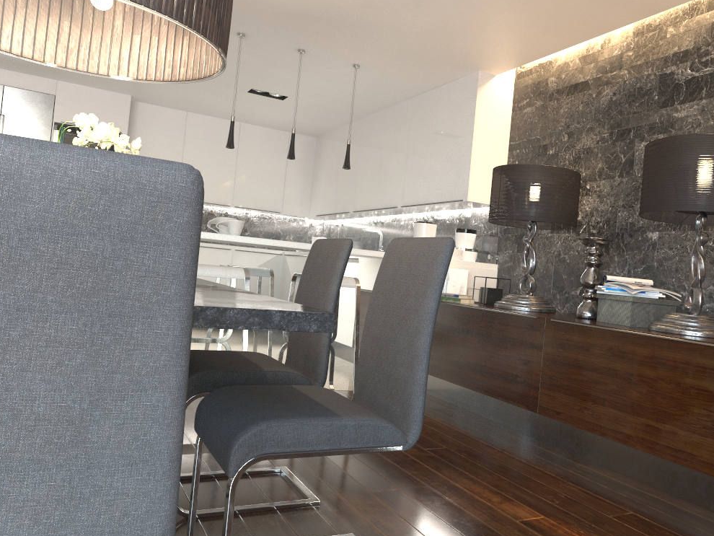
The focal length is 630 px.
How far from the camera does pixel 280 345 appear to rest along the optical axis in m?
6.68

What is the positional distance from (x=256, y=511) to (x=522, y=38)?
3.38 m

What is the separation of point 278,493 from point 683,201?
215 centimetres

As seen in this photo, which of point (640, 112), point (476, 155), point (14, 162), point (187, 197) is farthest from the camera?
point (476, 155)

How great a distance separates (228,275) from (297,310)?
2563 mm

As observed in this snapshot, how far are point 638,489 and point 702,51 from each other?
244 cm

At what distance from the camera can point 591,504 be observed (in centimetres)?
246

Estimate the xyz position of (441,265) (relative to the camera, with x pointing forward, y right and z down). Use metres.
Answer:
(1.69, 0.23, -0.01)

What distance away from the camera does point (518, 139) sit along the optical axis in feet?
16.1

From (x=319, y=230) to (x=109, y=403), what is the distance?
7854 mm

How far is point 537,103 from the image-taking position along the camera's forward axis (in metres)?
4.74

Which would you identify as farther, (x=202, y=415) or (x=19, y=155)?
(x=202, y=415)

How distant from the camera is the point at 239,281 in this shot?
302 inches

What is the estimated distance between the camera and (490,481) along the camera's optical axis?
106 inches

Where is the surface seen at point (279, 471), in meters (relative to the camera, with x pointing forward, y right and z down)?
(2.64, -0.31, 0.83)

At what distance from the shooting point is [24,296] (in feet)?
2.58

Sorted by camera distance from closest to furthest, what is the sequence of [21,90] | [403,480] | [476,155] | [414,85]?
[403,480]
[476,155]
[414,85]
[21,90]

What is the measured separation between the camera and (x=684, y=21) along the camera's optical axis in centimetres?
354

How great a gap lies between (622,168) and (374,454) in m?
2.39

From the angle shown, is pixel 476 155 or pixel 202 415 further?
pixel 476 155

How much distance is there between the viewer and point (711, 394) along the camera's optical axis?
8.06ft

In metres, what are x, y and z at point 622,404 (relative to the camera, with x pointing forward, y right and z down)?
(2.88, 1.25, 0.64)

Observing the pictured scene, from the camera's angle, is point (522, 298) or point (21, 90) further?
point (21, 90)
